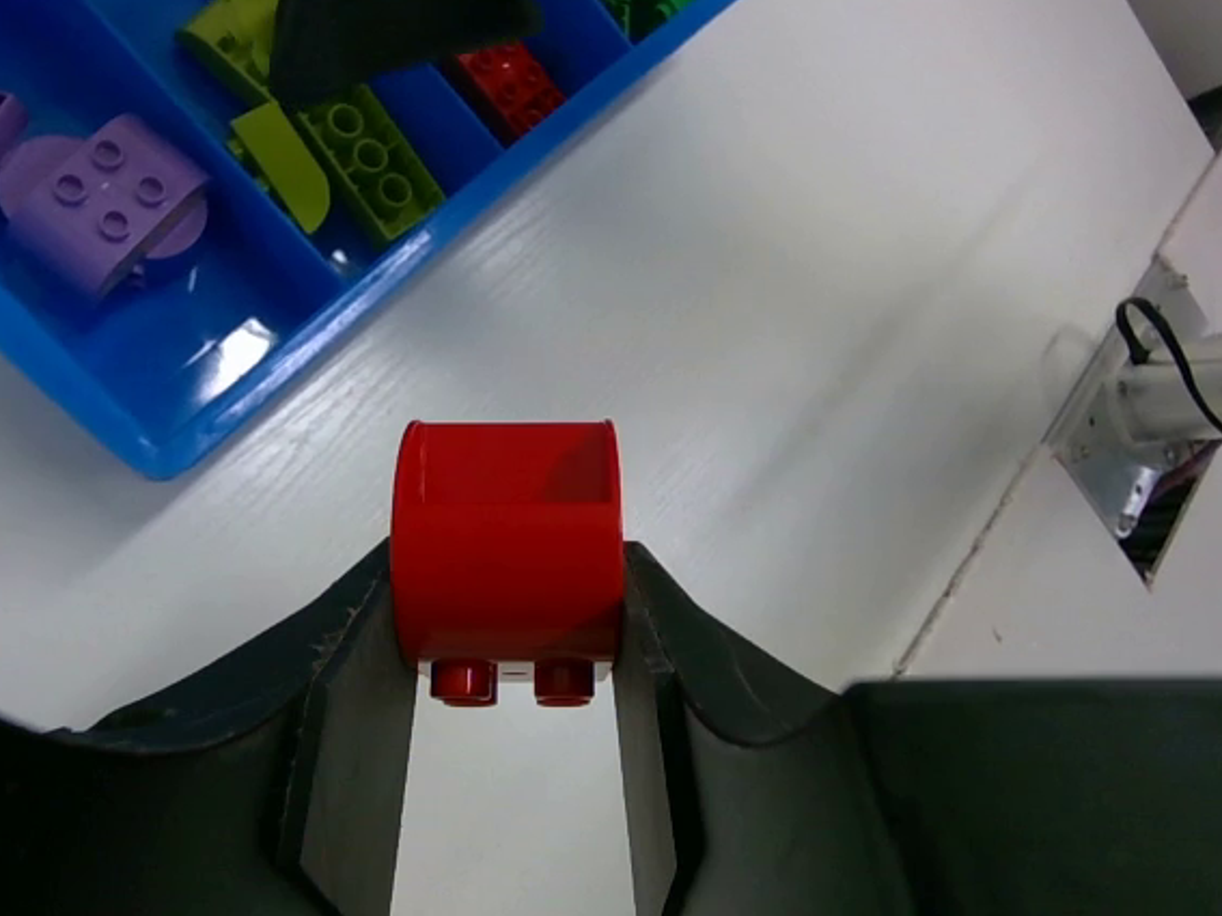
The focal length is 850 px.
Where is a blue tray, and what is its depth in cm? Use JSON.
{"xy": [63, 20], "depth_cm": 27.9}
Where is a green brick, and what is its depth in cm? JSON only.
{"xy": [274, 154], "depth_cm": 31.4}
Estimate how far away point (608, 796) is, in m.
0.37
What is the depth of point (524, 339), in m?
0.38
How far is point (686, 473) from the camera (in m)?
0.41
